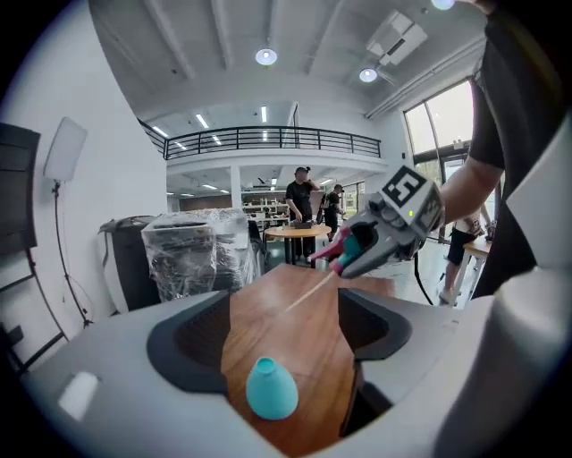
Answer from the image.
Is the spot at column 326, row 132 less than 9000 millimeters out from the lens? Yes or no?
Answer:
Yes.
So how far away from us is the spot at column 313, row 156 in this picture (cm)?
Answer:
365
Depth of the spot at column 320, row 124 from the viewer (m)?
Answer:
3.71
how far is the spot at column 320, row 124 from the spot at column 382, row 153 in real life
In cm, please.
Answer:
245
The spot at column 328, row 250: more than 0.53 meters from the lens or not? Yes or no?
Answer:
No.
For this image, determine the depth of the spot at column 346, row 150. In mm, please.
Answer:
3905
